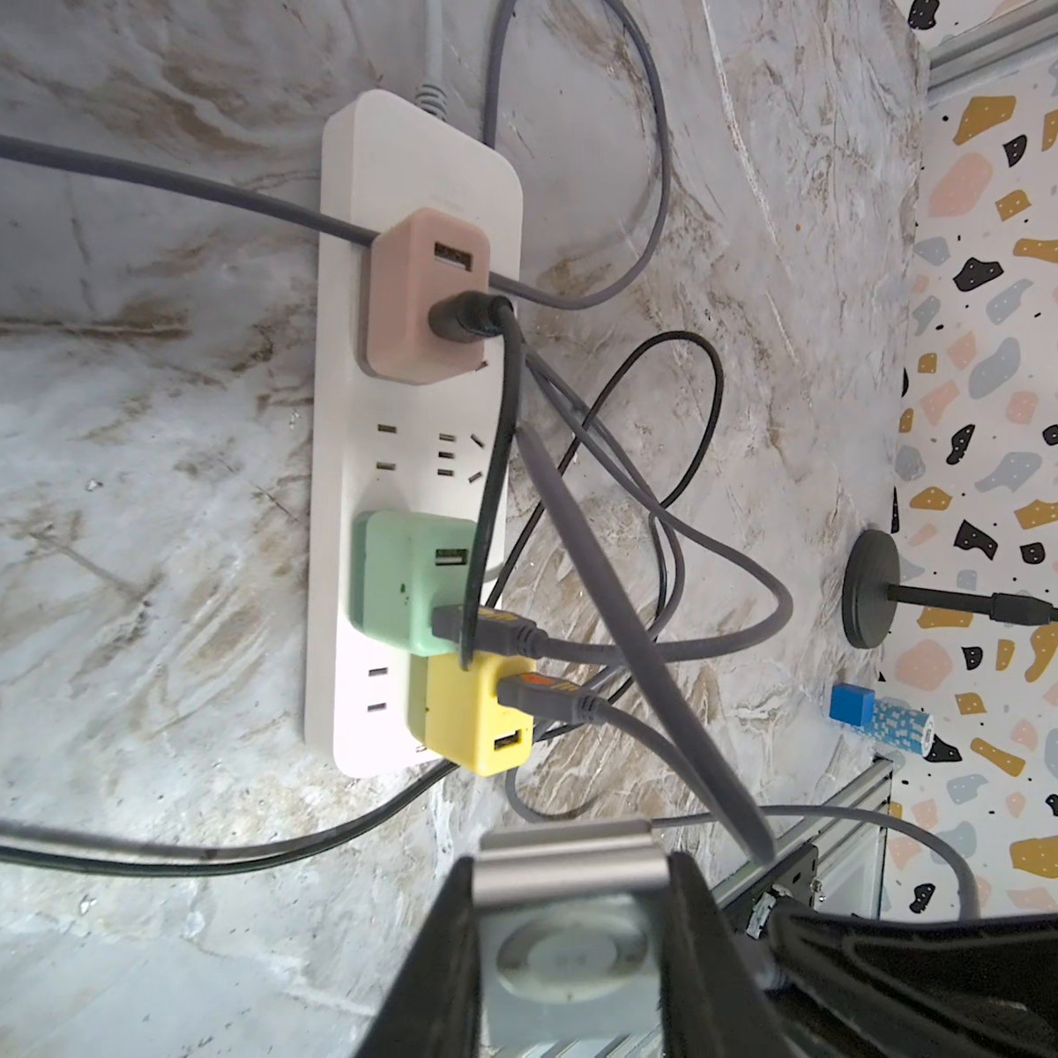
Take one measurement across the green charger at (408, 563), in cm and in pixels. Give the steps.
Physical span: about 4.0 cm
Edge pixels: (396, 647), (416, 512)
Apparent span = sqrt((416 - 396)^2 + (647 - 512)^2) = 136 px
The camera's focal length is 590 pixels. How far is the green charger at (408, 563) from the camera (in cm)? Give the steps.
Distance = focal length * physical span / apparent span = 590 * 4.0 / 136 = 17.4 cm
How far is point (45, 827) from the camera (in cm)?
18.2
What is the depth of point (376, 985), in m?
0.268
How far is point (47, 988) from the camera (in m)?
0.186
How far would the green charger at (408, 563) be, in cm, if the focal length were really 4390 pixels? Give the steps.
Distance = focal length * physical span / apparent span = 4390 * 4.0 / 136 = 129.1 cm
